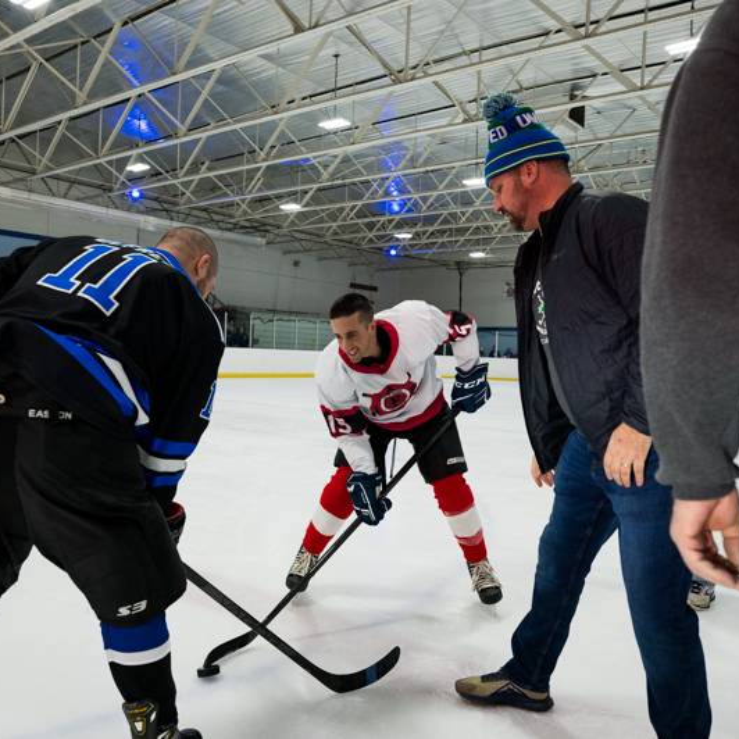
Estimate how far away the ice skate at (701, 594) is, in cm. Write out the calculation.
Edge pixels: (699, 578), (699, 611)
Real span ≈ 9.9 cm
Span in pixels = 611 - 578 = 33 px
Focal length ≈ 720 px
Distance = focal length * real span / span in pixels = 720 * 9.9 / 33 = 216.0 cm
